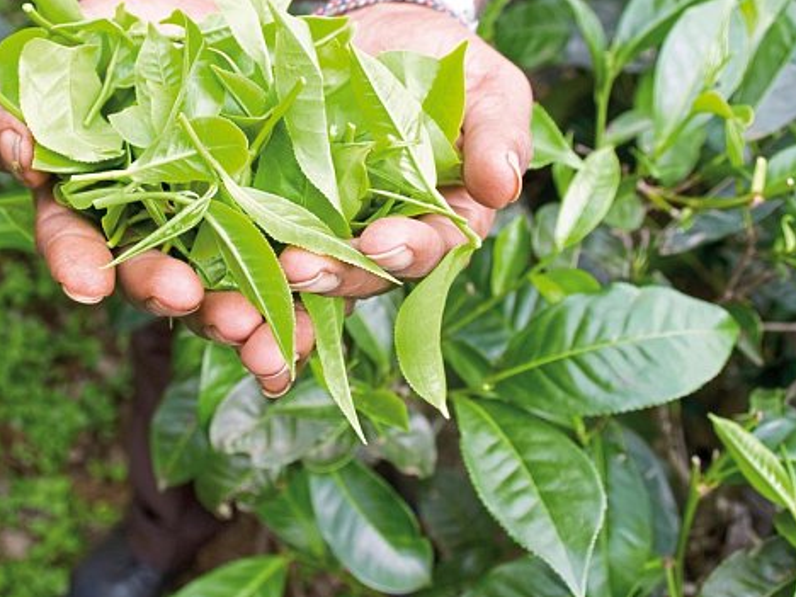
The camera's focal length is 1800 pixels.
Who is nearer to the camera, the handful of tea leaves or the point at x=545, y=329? handful of tea leaves
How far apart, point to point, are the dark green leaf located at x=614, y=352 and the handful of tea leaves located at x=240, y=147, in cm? 21.1
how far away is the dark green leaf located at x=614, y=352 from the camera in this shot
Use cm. 80.8
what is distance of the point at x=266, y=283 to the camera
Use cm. 71.3
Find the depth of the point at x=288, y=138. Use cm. 74.3
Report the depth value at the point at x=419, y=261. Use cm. 74.3
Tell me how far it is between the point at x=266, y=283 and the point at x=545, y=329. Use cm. 17.3
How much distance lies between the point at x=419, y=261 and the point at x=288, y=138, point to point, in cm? 7.4
